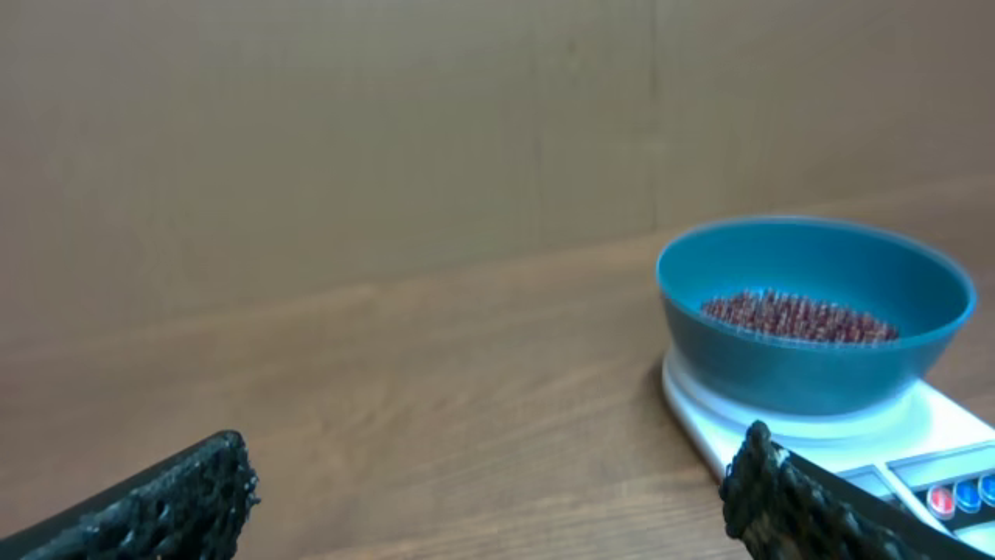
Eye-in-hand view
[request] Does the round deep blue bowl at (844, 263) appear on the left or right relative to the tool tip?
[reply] right
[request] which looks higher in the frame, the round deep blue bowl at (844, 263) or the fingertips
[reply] the round deep blue bowl at (844, 263)
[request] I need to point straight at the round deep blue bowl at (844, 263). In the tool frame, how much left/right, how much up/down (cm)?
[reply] 24.7 right, 7.4 down
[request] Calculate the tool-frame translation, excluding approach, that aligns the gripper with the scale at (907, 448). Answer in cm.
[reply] 22.8 right, 13.5 down
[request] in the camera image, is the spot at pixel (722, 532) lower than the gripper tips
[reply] yes
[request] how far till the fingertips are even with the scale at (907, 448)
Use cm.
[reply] 14.0
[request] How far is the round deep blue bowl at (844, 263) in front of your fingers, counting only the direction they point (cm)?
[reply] 25.7
